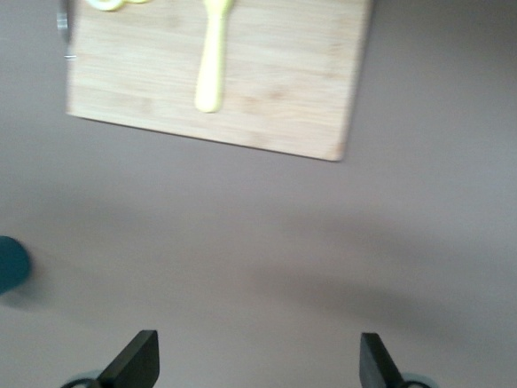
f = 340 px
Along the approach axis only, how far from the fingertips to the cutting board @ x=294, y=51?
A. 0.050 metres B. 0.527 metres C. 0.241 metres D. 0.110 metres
C

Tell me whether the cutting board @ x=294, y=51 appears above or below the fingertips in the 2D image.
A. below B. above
B

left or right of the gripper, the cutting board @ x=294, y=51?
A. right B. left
A

